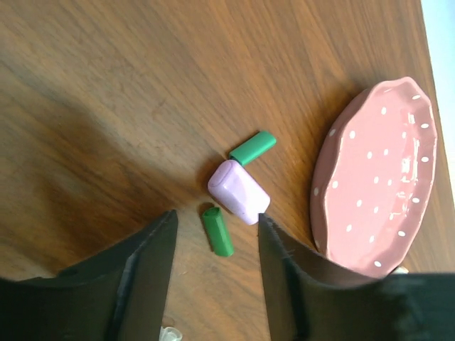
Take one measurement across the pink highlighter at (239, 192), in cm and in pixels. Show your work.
Real span ≈ 2.3 cm
Opposite edges: (226, 207), (252, 178)
Span in the image = √((252 − 226)² + (207 − 178)²) = 39 px
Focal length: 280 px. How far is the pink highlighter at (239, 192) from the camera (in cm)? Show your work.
Distance from the camera = focal length × real span ÷ span in the image = 280 × 2.3 ÷ 39 = 16.5 cm
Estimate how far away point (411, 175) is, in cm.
30.5
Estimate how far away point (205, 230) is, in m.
0.171
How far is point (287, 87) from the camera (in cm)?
19.1
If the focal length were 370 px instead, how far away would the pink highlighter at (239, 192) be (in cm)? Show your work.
Distance from the camera = focal length × real span ÷ span in the image = 370 × 2.3 ÷ 39 = 21.8 cm
